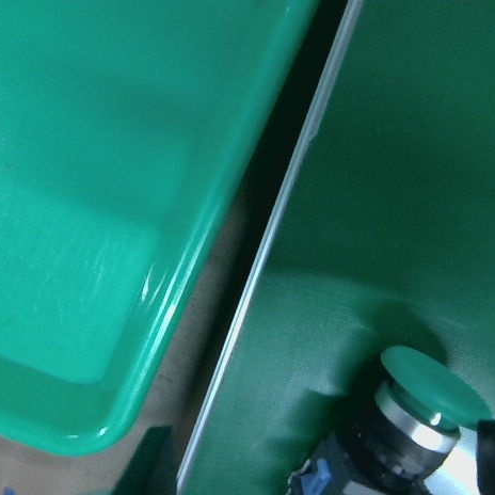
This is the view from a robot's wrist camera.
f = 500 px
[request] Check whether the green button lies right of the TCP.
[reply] Yep.
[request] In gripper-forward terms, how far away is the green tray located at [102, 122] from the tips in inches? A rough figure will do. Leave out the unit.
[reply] 2
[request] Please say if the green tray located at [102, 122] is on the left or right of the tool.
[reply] left
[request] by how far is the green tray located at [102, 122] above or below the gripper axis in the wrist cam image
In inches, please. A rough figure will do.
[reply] 4 up
